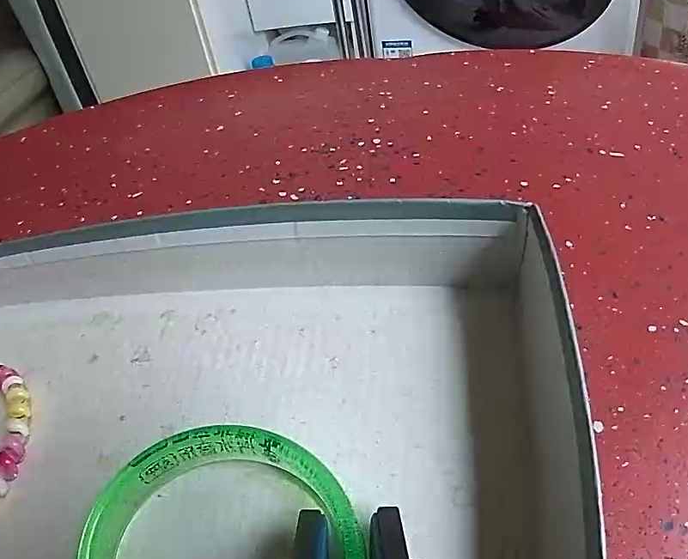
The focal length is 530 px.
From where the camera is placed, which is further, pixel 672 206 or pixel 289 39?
pixel 289 39

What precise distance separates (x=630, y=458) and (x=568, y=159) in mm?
146

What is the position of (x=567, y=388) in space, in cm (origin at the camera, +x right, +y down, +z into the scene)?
(5.1, 2.3, 11.1)

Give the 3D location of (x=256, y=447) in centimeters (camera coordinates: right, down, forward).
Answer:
(-2.3, 4.4, 13.3)

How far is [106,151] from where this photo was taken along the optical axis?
0.965ft

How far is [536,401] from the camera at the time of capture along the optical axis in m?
0.131

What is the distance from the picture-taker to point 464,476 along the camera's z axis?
129mm

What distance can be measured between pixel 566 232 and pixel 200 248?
135 millimetres

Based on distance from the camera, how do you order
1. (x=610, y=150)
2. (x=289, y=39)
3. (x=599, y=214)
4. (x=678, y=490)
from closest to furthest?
(x=678, y=490)
(x=599, y=214)
(x=610, y=150)
(x=289, y=39)

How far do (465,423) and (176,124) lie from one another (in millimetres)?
247

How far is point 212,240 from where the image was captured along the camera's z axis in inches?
6.79

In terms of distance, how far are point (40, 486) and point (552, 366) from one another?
0.514 ft

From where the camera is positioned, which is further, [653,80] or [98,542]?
[653,80]

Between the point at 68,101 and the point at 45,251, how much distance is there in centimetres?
99.9

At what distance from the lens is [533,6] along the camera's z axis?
98.7 centimetres

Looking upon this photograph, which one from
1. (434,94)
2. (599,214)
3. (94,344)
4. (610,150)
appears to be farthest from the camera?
(434,94)

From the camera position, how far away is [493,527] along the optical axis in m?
0.118

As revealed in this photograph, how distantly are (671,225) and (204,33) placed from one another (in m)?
0.888

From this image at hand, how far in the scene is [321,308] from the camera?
175 mm

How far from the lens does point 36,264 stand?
185 mm

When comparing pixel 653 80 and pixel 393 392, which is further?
pixel 653 80

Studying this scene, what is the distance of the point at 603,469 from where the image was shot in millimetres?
127

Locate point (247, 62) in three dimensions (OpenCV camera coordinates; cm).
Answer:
(-21.5, -51.0, 113.7)
